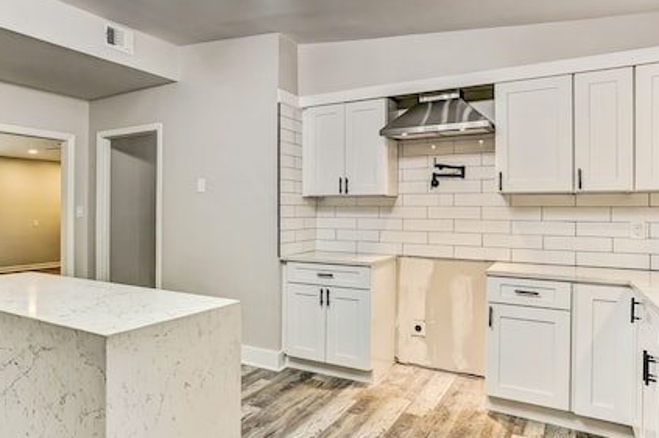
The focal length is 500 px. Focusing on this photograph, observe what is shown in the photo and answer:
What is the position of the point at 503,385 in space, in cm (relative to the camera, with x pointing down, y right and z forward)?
(101, 104, 323)

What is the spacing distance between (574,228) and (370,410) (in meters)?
1.82

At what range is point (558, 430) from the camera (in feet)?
10.2

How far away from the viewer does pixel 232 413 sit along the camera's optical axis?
203cm

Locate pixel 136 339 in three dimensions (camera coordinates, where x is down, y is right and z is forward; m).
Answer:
(0.39, -0.63, 1.56)

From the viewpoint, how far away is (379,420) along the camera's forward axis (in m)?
3.13

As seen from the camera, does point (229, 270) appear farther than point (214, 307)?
Yes

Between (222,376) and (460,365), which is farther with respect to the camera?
(460,365)

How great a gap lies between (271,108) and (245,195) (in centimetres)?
74

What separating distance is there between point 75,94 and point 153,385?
12.8ft

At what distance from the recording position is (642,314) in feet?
9.09

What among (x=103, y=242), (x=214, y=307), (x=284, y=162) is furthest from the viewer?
(x=103, y=242)

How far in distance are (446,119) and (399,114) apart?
21.2 inches

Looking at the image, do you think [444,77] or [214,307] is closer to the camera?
[214,307]

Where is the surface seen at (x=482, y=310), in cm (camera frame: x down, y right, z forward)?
(67, 110, 388)

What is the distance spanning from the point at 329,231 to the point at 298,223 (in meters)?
0.36

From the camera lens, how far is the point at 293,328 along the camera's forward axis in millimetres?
3922

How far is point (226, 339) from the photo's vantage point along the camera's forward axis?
196cm

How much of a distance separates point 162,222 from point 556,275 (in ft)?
10.3

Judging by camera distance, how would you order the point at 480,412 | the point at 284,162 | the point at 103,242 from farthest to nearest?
the point at 103,242
the point at 284,162
the point at 480,412

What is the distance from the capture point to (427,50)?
149 inches

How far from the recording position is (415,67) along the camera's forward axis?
12.6ft

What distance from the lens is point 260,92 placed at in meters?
3.94
